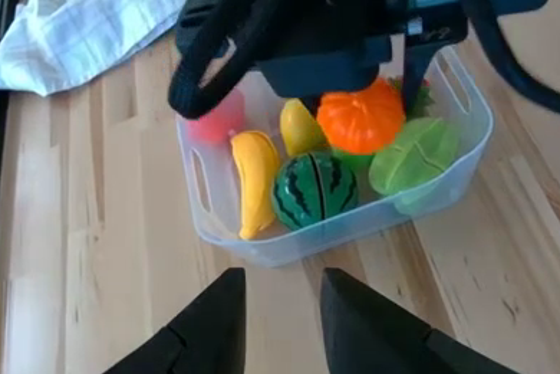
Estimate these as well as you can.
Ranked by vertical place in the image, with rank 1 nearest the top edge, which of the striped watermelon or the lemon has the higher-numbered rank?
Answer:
The striped watermelon.
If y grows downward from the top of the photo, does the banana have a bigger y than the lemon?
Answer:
Yes.
